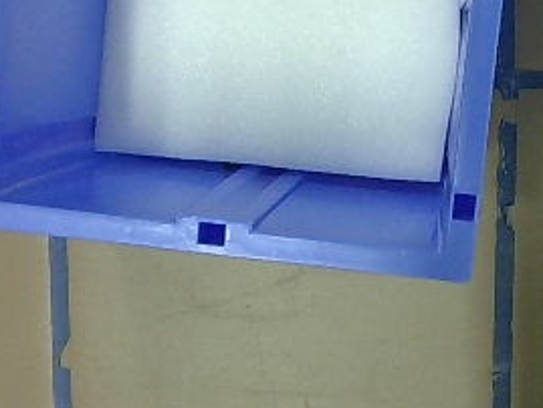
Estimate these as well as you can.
What's the distance from my viewpoint to the surface at <321, 114>? No need to be exact. Spell it out.
Forty-six centimetres.
I want to know how far the surface at <251, 255> is from the camera. No need to be exact. Spell it out.
Thirty-seven centimetres.
Depth-wise, the surface at <29, 314> or the surface at <539, 49>: which comes first?
The surface at <539, 49>.
Depth of the surface at <362, 154> from the viewer? No need to be exact. Spell it out.
Forty-six centimetres.
Find the depth of the surface at <344, 188>. No need to be exact. Spell it out.
Forty-five centimetres.
Depth to the surface at <360, 310>, please. No need to be exact. Spell it out.
Fifty-one centimetres.
